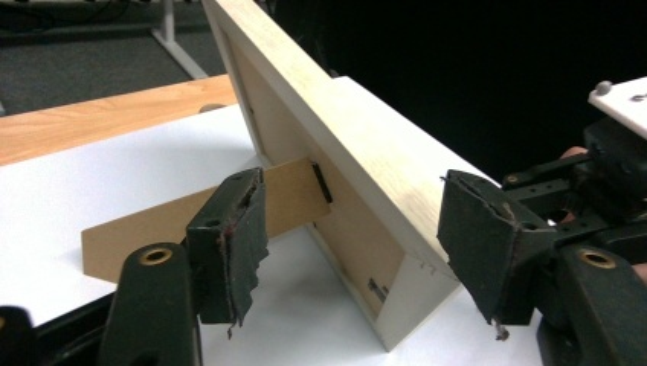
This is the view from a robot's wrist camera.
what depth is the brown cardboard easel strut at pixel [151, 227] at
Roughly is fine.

approximately 226 mm

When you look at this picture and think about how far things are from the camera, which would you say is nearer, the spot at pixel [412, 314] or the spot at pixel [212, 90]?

the spot at pixel [412, 314]

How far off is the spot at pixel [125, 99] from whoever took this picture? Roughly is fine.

approximately 418 mm

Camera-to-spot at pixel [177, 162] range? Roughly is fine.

approximately 347 mm

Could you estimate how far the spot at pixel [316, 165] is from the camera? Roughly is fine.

approximately 204 mm

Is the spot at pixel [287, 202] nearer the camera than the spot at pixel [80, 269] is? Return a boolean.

true

